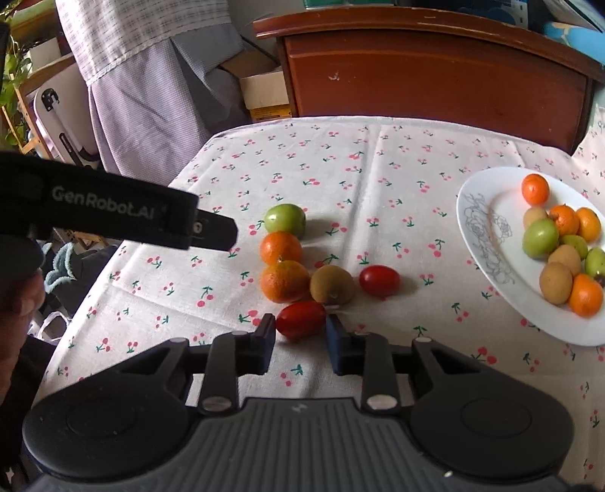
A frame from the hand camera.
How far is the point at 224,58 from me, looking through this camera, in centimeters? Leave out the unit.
46.8
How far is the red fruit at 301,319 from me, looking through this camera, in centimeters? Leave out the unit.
14.4
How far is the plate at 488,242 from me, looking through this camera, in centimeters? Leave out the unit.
17.6
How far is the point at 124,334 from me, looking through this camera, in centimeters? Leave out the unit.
18.6
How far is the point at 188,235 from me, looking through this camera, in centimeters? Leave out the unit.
8.8
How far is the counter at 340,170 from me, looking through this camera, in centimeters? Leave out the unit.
28.4
